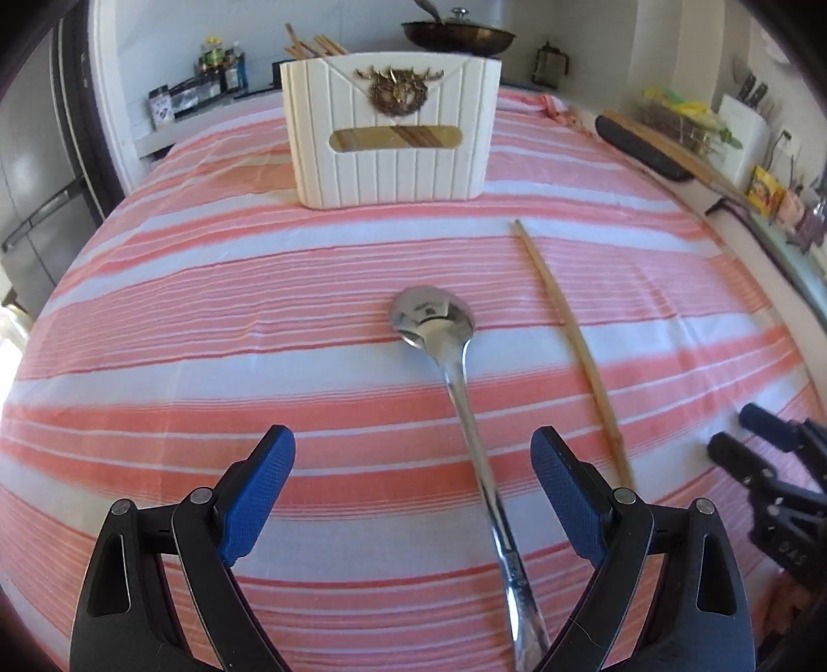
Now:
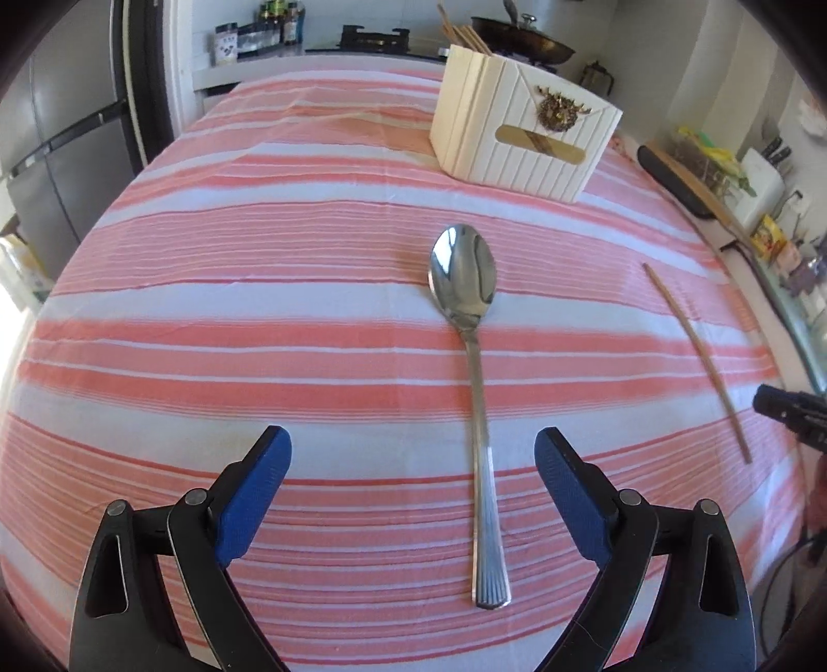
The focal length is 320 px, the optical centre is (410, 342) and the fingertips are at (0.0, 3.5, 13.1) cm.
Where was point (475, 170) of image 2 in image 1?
[326, 194]
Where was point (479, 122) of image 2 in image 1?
[307, 137]
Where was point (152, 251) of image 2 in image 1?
[60, 342]
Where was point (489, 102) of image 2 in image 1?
[307, 110]
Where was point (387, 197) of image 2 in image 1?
[220, 256]
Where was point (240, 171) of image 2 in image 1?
[125, 254]
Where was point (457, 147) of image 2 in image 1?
[299, 172]
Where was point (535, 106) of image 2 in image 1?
[364, 95]
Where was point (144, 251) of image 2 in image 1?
[55, 343]
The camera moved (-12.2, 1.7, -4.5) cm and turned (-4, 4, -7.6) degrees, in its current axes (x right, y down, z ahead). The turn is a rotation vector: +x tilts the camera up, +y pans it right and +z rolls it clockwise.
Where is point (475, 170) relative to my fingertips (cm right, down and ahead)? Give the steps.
In image 1: (326, 194)
Lens distortion: too large to triangulate
Depth by eye ≈ 25.5 cm
Right of the camera ≈ 5.8 cm
Down from the camera ≈ -15.5 cm
From the fingertips = (right, down, depth) - fingertips = (5.8, -15.5, 25.5) - (0.0, 3.5, 13.1) = (5.8, -19.0, 12.4) cm
Between the fingers? no
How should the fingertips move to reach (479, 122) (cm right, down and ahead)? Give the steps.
In image 1: (307, 137)
Lens distortion: too large to triangulate
Depth by eye ≈ 21.5 cm
Right of the camera ≈ 5.7 cm
Down from the camera ≈ -18.2 cm
From the fingertips = (right, down, depth) - fingertips = (5.7, -18.2, 21.5) - (0.0, 3.5, 13.1) = (5.7, -21.7, 8.4) cm
Between the fingers? no
